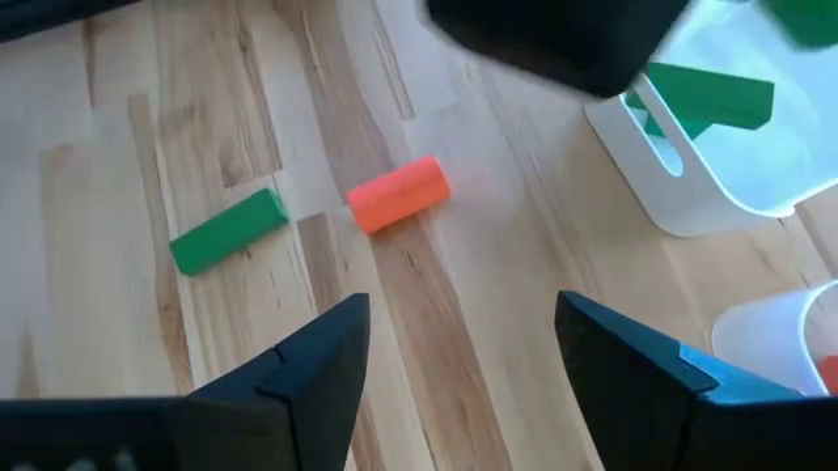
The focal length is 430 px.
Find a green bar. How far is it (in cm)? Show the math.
Position in the image: (237, 228)
Opposite edges: (175, 263), (280, 202)
Apparent size = sqrt((280 - 175)^2 + (263 - 202)^2) = 121 px
Physical size: about 7.8 cm
Depth = focal length * physical size / apparent size = 430 * 7.8 / 121 = 27.7 cm
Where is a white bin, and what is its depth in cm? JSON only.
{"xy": [709, 178], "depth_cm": 20.6}
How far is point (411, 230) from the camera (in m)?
0.285
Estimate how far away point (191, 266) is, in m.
0.273
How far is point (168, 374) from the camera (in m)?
0.271
